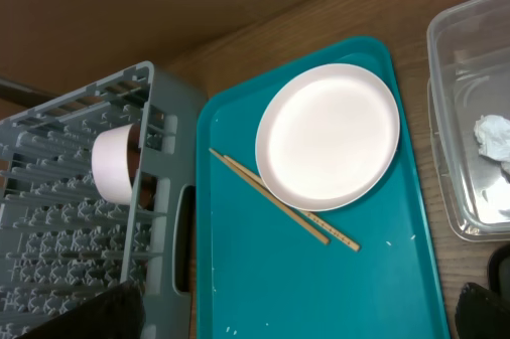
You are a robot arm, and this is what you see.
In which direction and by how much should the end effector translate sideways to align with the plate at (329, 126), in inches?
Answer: 1.4 inches right.
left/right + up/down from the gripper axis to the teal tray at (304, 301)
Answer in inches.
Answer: 0.2 inches right, 8.4 inches down.
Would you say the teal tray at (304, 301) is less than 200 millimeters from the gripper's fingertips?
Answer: no
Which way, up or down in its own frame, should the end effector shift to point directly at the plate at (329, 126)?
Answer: Down.
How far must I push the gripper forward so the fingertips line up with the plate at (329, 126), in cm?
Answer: Approximately 33.1 centimeters.
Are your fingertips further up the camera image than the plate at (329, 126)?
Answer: No.
